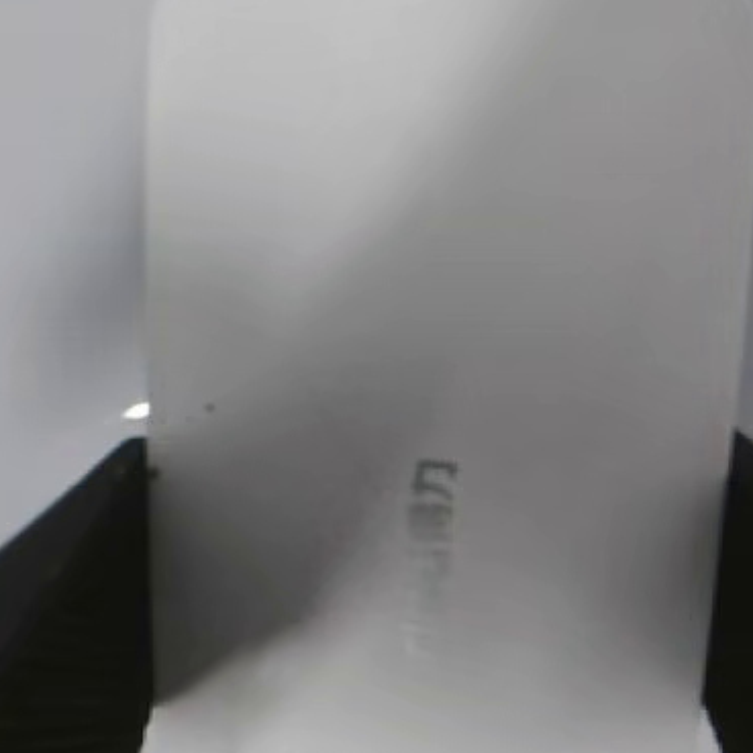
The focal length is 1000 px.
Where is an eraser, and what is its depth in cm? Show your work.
Pixel: (452, 307)
Edge pixels: (148, 353), (740, 368)
Span in the image = sqrt((740 - 148)**2 + (368 - 353)**2) = 592 px
Physical span ~ 6.0 cm
Distance = focal length * physical span / span in the image = 1000 * 6.0 / 592 = 10.1 cm
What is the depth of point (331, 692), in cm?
10.7
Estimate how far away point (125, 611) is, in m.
0.10
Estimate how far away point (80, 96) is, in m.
0.14
